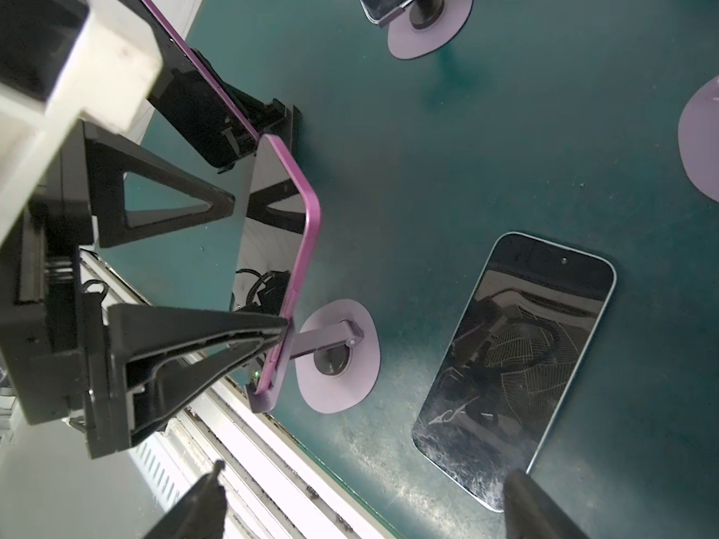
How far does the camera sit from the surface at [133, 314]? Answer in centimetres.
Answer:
13.4
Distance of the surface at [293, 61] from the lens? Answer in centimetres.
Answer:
44.7
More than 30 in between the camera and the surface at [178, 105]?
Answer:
No
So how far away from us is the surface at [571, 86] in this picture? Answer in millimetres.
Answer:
252
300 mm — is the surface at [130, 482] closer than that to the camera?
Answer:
No
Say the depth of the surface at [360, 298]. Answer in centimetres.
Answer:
30.2
